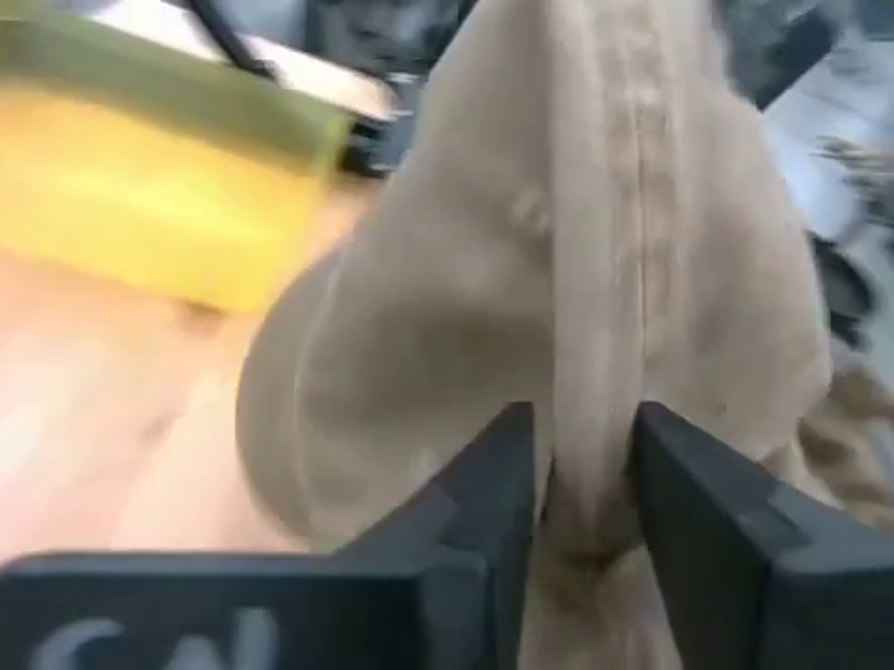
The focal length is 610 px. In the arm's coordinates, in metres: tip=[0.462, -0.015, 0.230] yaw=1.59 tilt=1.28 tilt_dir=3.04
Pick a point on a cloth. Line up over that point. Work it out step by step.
Cloth: pixel (574, 272)
Spot straight below the gripper: (573, 433)
Offset right in the picture ≈ -0.010 m
Offset up in the picture ≈ 0.011 m
Picture right, in the arm's axes = (cos(yaw), sin(yaw)) = (cos(1.59), sin(1.59)) = (-0.019, 1.000)
Picture up, in the arm's axes = (-sin(yaw), cos(yaw)) = (-1.000, -0.019)
Move = offset right × picture right + offset up × picture up = -0.010 × (-0.019, 1.000) + 0.011 × (-1.000, -0.019) = (-0.011, -0.010) m
Target = tip + move = (0.462, -0.015) + (-0.011, -0.010) = (0.451, -0.025) m
Distance to move = √((-0.011)² + (-0.010)²) = 0.015 m
Lined up to begin with (within 0.02 m)? 0.015 < 0.02, so yes
